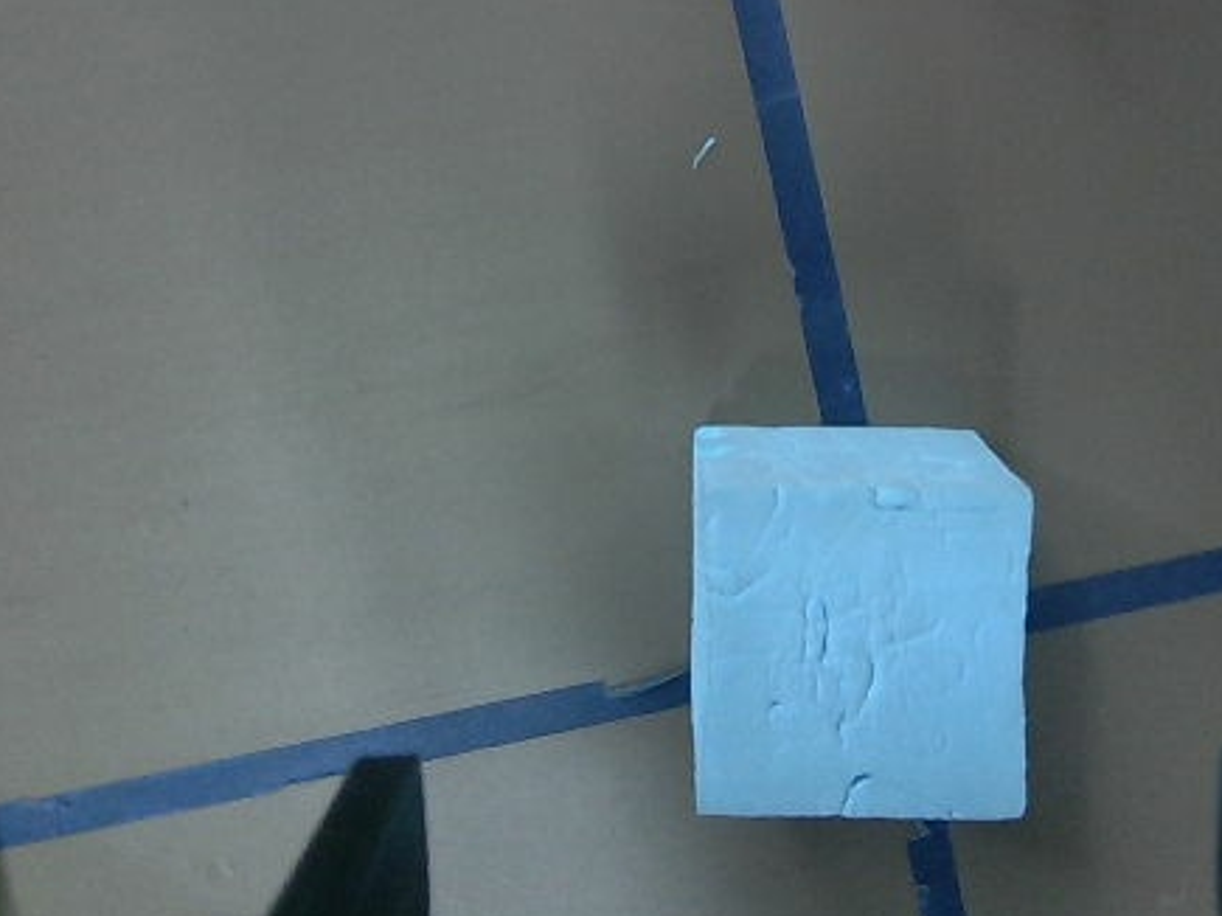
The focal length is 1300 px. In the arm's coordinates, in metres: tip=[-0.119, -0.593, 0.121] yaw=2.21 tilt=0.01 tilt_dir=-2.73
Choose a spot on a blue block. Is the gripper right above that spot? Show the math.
Blue block: pixel (858, 554)
Going straight down, the gripper lands at: (784, 600)
Error right in the picture ≈ 0.012 m
Error up in the picture ≈ 0.008 m
Picture right, in the arm's axes = (cos(yaw), sin(yaw)) = (cos(2.21), sin(2.21)) = (-0.597, 0.803)
Picture up, in the arm's axes = (-sin(yaw), cos(yaw)) = (-0.803, -0.597)
Move = error right × picture right + error up × picture up = 0.012 × (-0.597, 0.803) + 0.008 × (-0.803, -0.597) = (-0.014, 0.005) m
New position = tip + move = (-0.119, -0.593) + (-0.014, 0.005) = (-0.133, -0.588) m
Distance to move = √((-0.014)² + 0.005²) = 0.015 m
Lined up (within 0.02 m)? 0.015 < 0.02, so yes
